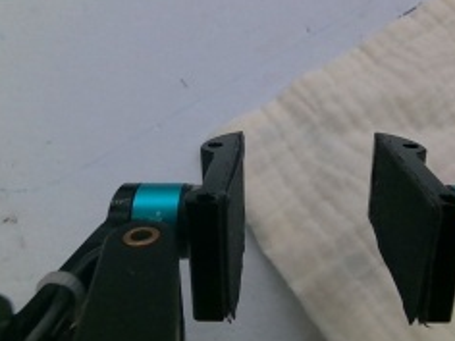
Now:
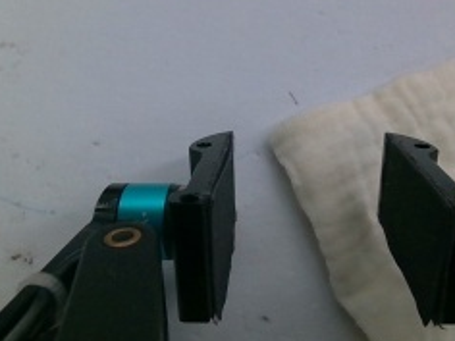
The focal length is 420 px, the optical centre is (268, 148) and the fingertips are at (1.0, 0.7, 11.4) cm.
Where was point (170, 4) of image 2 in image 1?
[94, 39]
